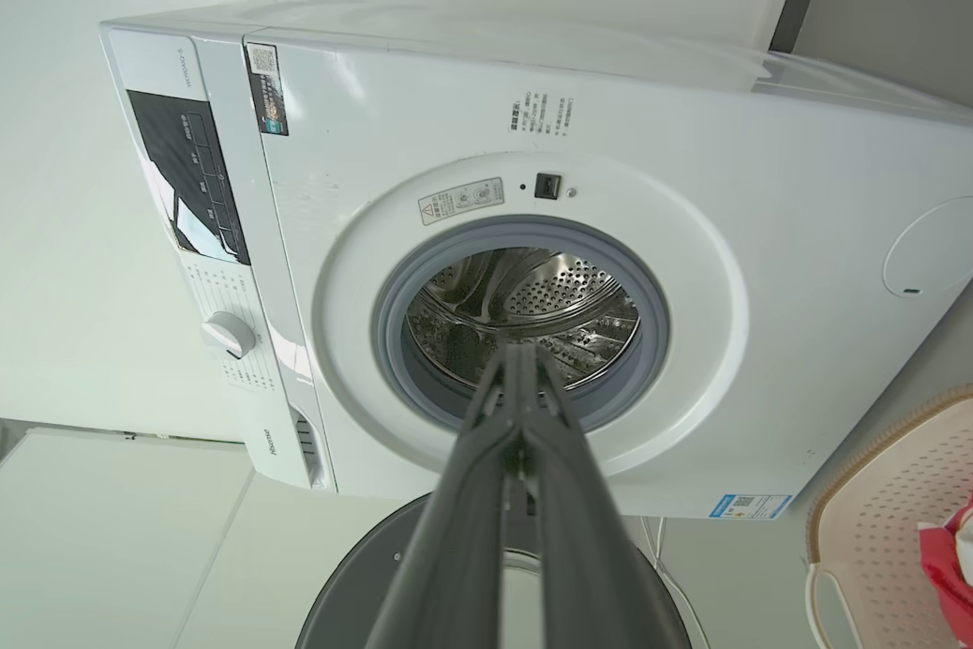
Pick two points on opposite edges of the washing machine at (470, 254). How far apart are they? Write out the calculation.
Physical span ~ 82.6 cm
Edge pixels: (169, 234), (964, 287)
Span in the image = sqrt((964 - 169)**2 + (287 - 234)**2) = 797 px
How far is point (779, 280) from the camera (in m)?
0.462
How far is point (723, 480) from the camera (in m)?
0.680
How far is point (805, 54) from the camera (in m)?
0.808
